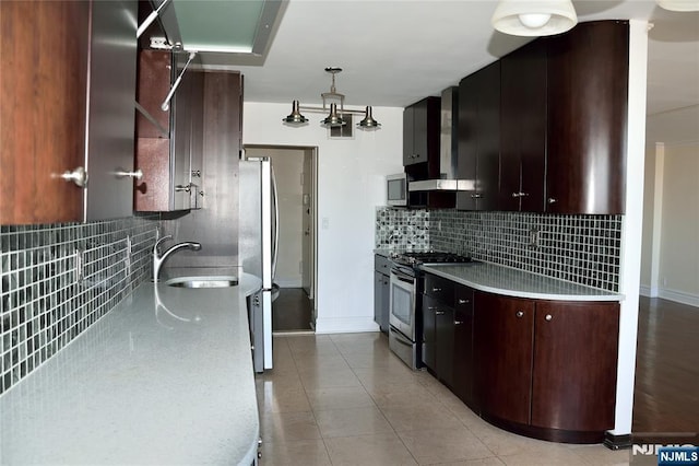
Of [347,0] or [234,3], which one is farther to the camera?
[347,0]

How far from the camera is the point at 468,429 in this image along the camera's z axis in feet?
11.0

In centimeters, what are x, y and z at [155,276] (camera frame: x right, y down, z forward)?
(-118, 26, 333)

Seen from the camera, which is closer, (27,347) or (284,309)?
(27,347)

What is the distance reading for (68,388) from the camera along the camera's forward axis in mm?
1316

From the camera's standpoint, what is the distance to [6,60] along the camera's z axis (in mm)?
718

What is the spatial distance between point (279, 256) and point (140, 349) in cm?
730

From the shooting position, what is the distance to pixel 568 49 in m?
3.11

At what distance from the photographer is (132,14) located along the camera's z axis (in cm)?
129

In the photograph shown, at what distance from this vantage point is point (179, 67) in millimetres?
2258

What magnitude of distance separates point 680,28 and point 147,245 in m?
3.42

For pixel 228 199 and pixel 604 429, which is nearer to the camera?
pixel 604 429

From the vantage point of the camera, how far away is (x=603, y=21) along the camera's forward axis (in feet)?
9.82

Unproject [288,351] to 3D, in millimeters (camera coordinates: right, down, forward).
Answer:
(-562, 1099, 5098)

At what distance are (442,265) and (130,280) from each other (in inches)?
97.9

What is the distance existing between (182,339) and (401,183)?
12.4 ft

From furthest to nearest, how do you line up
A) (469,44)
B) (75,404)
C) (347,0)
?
(469,44) > (347,0) > (75,404)

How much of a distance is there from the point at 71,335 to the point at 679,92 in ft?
17.0

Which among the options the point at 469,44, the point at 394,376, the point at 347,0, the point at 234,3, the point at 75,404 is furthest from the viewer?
the point at 394,376

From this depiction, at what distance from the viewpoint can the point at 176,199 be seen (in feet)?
8.25

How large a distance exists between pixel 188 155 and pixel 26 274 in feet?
5.13

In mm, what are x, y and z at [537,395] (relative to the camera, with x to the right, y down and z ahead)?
(1084, 933, 3162)

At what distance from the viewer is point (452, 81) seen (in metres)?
4.57
